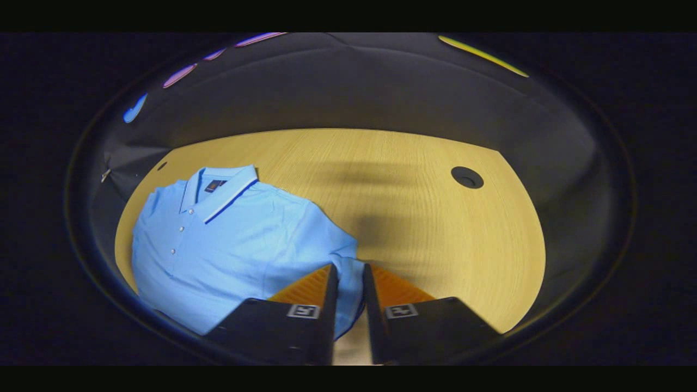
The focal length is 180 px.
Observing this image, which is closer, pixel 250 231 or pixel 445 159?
pixel 250 231

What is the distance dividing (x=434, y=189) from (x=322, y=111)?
0.918 feet

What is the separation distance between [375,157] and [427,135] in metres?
0.17

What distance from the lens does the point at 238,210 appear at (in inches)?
8.19

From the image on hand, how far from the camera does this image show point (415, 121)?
0.32 m

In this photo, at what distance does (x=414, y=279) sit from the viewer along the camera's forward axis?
0.16 meters

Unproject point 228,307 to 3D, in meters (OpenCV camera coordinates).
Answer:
(-0.136, 0.138, 0.124)

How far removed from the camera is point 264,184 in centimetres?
24.1

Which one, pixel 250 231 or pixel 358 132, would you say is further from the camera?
pixel 358 132

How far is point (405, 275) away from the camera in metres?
0.16

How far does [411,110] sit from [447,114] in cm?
7.9

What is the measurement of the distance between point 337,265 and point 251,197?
0.16m

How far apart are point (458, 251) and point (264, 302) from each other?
0.693 feet

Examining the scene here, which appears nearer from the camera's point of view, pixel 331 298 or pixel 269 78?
pixel 331 298

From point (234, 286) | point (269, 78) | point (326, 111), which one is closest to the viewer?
point (234, 286)

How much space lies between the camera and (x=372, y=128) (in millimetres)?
357

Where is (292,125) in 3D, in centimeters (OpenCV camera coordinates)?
(-13.5, -20.3, 36.3)

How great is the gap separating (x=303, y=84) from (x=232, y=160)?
232 millimetres

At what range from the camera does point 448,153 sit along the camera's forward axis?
1.004 ft

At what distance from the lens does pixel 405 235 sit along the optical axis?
196 millimetres

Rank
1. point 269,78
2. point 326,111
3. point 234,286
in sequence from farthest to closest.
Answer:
1. point 326,111
2. point 269,78
3. point 234,286

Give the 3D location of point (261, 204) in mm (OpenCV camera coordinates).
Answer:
(-120, 7, 216)

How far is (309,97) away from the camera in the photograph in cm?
27.9
